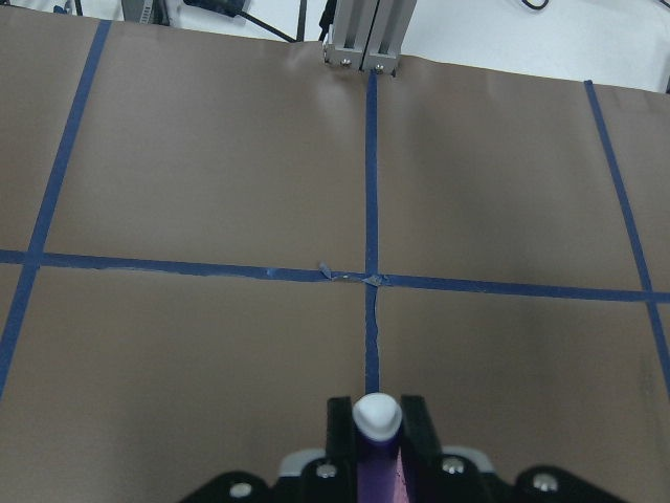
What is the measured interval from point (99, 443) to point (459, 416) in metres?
0.24

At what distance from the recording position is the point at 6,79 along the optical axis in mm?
402

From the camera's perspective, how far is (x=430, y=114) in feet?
1.50

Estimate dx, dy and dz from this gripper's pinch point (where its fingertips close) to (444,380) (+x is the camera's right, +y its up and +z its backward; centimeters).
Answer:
(6.6, -3.6, -19.6)

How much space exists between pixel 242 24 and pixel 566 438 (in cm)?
52.1

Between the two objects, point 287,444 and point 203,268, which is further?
point 203,268

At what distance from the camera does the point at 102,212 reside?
368 mm

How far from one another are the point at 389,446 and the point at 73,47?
1.477ft

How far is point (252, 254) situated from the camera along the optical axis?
373 mm

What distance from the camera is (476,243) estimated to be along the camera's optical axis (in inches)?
16.11

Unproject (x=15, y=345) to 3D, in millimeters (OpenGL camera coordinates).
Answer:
(-214, -61, -320)

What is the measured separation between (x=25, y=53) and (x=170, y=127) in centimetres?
14.3

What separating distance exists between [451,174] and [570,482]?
1.164 feet

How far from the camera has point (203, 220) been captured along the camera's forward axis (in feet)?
1.24

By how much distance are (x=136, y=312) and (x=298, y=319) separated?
114mm

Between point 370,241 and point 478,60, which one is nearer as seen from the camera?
point 370,241

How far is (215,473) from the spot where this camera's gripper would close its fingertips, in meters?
0.19

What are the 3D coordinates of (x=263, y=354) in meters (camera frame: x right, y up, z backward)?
(-0.053, -0.072, -0.344)

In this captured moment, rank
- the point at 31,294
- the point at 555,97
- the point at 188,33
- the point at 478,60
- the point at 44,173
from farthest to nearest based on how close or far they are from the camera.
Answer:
the point at 478,60 > the point at 555,97 > the point at 188,33 > the point at 44,173 > the point at 31,294

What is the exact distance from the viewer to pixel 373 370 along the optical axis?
13.84 inches

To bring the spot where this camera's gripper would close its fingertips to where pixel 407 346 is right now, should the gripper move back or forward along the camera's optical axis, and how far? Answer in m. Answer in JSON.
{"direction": "forward", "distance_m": 0.203}

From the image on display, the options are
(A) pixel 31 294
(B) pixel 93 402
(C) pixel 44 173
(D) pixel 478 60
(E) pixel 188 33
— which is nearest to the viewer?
(B) pixel 93 402

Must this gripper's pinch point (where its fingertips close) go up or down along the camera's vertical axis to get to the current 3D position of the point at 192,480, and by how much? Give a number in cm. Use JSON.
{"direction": "down", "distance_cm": 8.5}

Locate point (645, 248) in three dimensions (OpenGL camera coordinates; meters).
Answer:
(0.276, 0.004, -0.435)

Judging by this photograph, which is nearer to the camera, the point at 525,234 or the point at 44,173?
the point at 44,173

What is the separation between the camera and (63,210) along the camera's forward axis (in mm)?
363

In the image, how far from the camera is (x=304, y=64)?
1.505 ft
